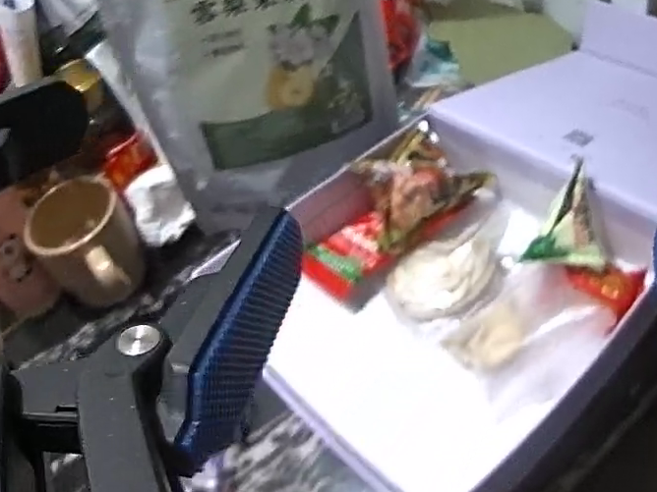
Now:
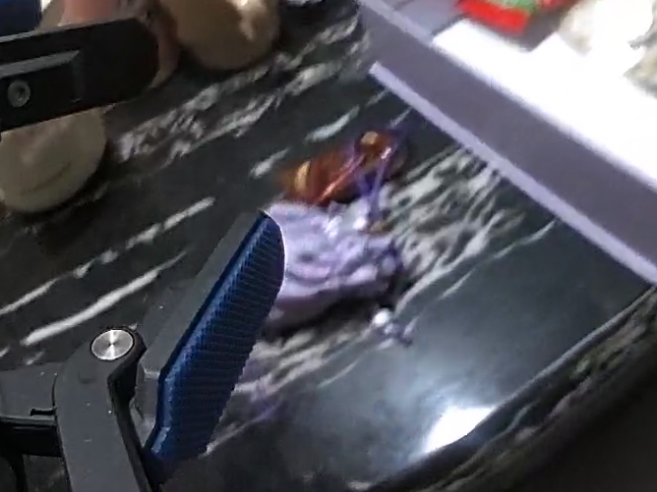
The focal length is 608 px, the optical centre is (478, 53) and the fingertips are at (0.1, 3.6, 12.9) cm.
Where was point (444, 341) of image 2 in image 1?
out of view
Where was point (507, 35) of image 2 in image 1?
[335, 295]
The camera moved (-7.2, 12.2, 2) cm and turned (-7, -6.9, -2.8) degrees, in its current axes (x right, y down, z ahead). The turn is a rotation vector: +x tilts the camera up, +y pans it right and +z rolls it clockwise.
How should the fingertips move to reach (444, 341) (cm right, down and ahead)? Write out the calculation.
Match in image 1: out of view, so can't triangulate
Estimated depth ≈ 23.4 cm
Right of the camera ≈ -1.5 cm
Down from the camera ≈ 12.1 cm
Offset = (right, down, depth) - fingertips = (-1.5, 12.1, 23.4) - (0.1, 3.6, 12.9) = (-1.6, 8.5, 10.5) cm
Between the fingers? no
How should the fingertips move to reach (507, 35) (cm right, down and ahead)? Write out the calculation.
Match in image 1: (335, 295)
Lens distortion: too large to triangulate
Estimated depth ≈ 38.7 cm
Right of the camera = (x - centre x) × depth / focal length = (507 - 478) × 38.7 / 608 = 1.8 cm
Down from the camera = (y - centre y) × depth / focal length = (35 - 53) × 38.7 / 608 = -1.1 cm
Offset = (right, down, depth) - fingertips = (1.8, -1.1, 38.7) - (0.1, 3.6, 12.9) = (1.7, -4.7, 25.8) cm
Between the fingers? no
